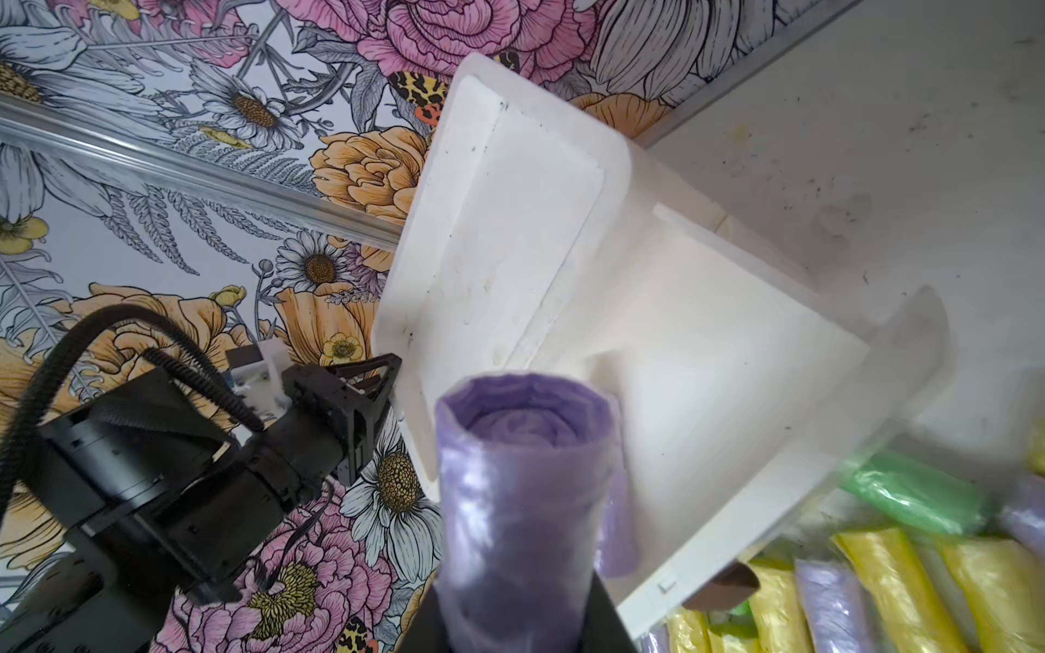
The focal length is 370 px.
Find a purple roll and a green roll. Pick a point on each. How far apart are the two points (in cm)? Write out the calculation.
Purple roll: at (829, 586), depth ≈ 25.9 cm
Green roll: at (934, 501), depth ≈ 22.2 cm
Gap across the image ≈ 7.8 cm
Depth gap = 25.9 - 22.2 = 3.7 cm
Total distance = sqrt(gap across the image^2 + depth gap^2) = sqrt(7.8^2 + 3.7^2) = 8.6 cm
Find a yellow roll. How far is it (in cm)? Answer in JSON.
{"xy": [920, 624], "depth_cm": 22.3}
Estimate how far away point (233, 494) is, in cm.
23.4
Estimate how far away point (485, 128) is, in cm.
28.9
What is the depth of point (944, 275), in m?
0.25
